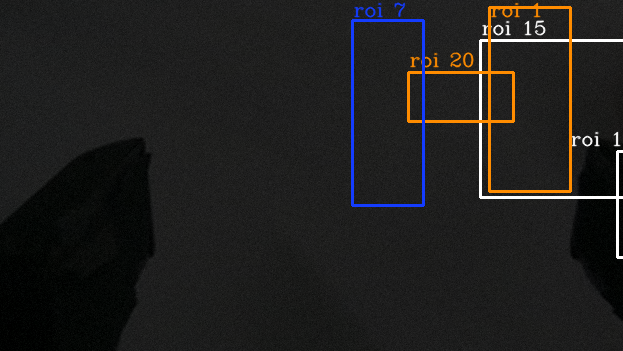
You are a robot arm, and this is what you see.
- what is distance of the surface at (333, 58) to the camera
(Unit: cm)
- 19.1 cm
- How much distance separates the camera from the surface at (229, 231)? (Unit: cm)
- 15.3 cm
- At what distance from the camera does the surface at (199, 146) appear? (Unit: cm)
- 16.4 cm
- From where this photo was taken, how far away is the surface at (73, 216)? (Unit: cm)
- 7.2 cm
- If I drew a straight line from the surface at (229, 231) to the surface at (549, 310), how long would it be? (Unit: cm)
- 9.7 cm
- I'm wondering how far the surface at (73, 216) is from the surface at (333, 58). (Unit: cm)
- 13.4 cm
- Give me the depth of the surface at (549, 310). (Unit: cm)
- 16.3 cm
